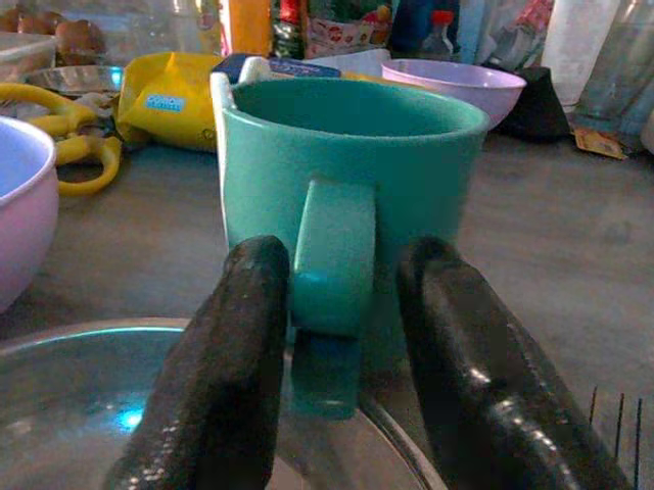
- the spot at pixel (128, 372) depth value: 12.5 centimetres.
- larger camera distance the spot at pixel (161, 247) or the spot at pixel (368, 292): The spot at pixel (161, 247).
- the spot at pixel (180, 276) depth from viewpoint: 18.8 centimetres.
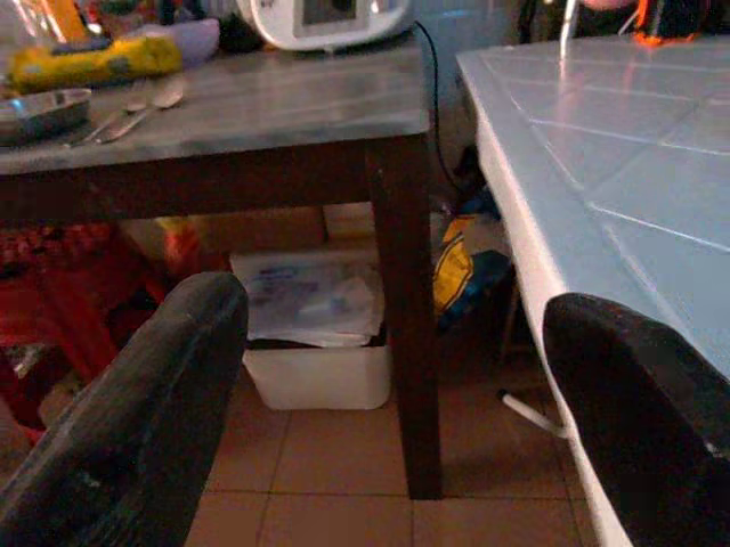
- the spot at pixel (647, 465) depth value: 6.9 centimetres.
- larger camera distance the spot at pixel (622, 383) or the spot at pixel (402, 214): The spot at pixel (402, 214).
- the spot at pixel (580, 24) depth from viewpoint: 65.7 centimetres.
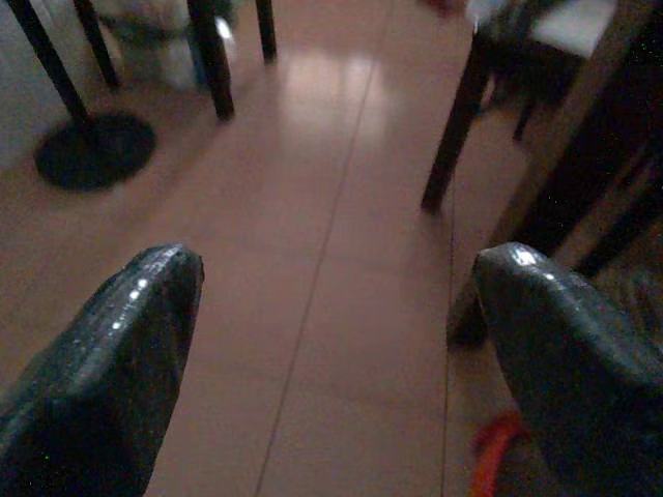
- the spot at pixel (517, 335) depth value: 8.4 centimetres.
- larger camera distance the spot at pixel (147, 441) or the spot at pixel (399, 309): The spot at pixel (399, 309).
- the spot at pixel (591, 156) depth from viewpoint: 41.3 centimetres.
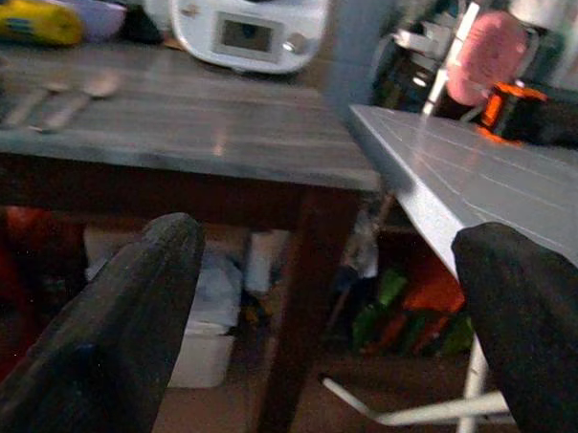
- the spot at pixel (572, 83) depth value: 74.2 centimetres.
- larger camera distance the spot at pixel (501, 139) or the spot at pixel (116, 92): The spot at pixel (501, 139).
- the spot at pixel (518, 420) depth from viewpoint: 7.6 centimetres.
